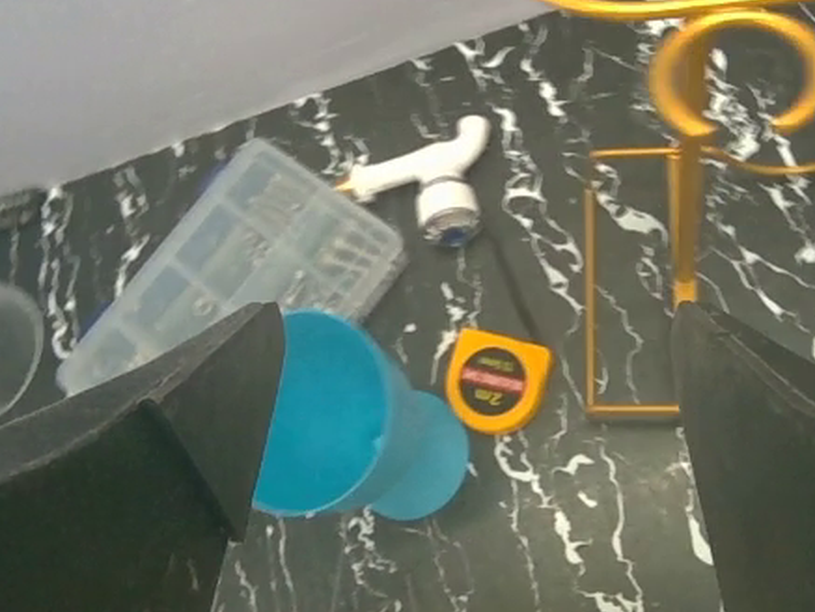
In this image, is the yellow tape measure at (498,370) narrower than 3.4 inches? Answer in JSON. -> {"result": true}
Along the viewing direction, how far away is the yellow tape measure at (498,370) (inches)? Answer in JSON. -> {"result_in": 18.6}
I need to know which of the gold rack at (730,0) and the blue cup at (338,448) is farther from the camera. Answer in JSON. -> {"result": "blue cup"}
